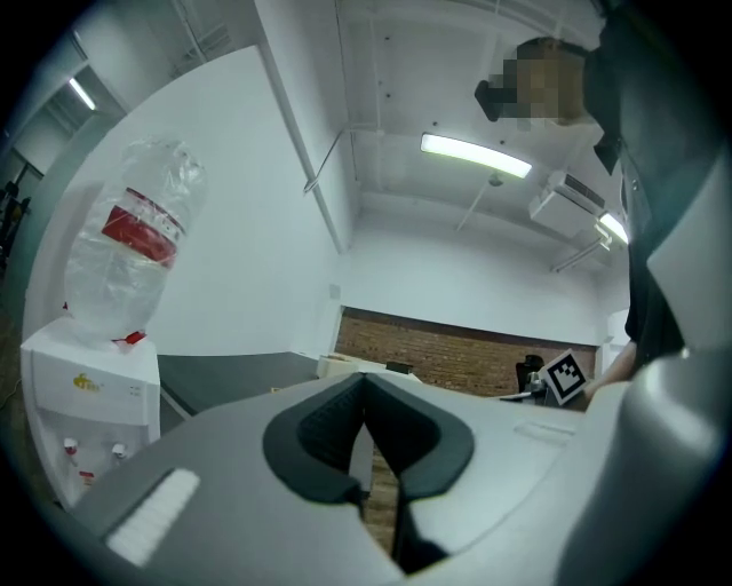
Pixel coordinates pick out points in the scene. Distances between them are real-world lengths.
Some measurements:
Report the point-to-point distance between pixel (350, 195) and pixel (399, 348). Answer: About 2.2m.
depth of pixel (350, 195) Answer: About 2.1m.
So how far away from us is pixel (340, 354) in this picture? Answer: About 2.3m.
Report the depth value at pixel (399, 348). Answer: About 2.3m.
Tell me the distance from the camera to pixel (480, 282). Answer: About 2.3m.
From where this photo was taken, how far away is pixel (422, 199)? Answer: About 2.2m.
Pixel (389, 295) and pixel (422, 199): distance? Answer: About 1.5m.
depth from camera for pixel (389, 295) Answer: About 2.3m.
